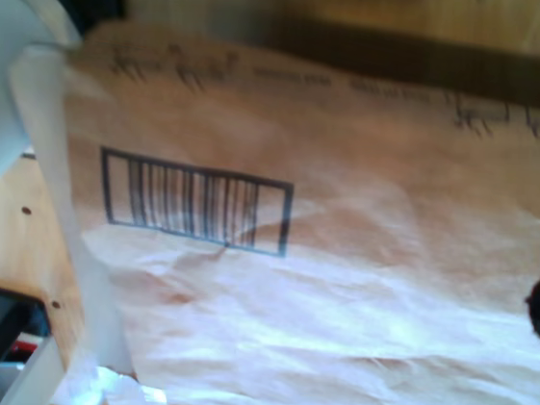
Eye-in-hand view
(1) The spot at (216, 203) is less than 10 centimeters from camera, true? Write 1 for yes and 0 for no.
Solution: 0
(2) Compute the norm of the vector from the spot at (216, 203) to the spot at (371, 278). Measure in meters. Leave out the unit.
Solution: 0.070
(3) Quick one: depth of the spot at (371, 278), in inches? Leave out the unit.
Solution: 9.4
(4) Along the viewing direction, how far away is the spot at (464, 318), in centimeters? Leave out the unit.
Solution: 24.7
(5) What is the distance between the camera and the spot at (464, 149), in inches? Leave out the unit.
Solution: 7.8
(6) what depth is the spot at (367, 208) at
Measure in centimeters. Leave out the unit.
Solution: 21.5
